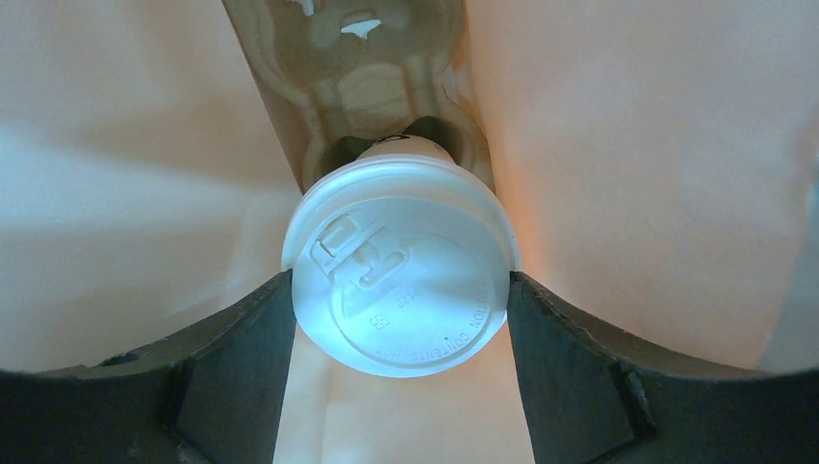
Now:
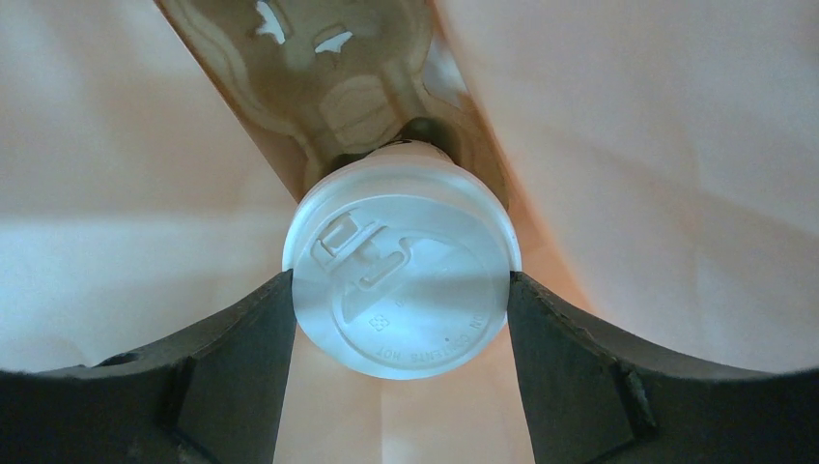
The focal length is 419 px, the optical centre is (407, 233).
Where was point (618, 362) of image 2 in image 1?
on the gripper
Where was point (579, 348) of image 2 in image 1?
on the gripper
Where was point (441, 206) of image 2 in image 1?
moved
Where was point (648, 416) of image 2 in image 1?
on the gripper
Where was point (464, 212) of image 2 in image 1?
moved
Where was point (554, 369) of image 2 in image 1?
on the gripper
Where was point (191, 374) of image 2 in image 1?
on the gripper
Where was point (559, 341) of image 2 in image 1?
on the gripper
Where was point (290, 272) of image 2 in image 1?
on the gripper
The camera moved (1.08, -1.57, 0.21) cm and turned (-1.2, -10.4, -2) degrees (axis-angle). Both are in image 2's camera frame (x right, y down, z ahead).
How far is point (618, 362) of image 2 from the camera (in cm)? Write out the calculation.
Match in image 1: it moves with the camera, so can't triangulate
Estimated depth ~ 7.0 cm
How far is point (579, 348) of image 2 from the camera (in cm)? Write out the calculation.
Match in image 1: it moves with the camera, so can't triangulate
Estimated depth ~ 8.4 cm
